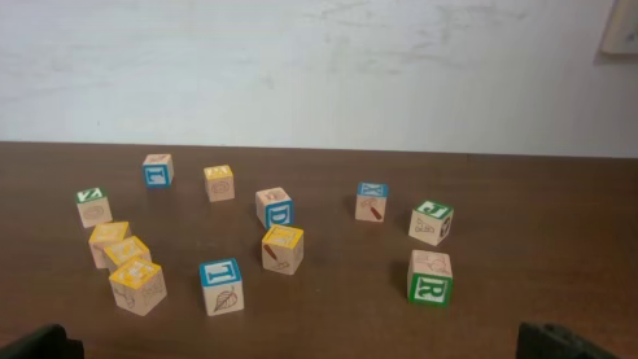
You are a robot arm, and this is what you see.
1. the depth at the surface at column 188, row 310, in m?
0.329 m
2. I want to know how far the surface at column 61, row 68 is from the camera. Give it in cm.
58.2 cm
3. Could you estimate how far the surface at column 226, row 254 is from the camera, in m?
0.396 m
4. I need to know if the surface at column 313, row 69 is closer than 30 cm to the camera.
no
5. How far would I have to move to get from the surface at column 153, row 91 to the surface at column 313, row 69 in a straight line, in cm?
23.4 cm
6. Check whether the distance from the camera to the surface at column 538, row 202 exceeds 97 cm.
no
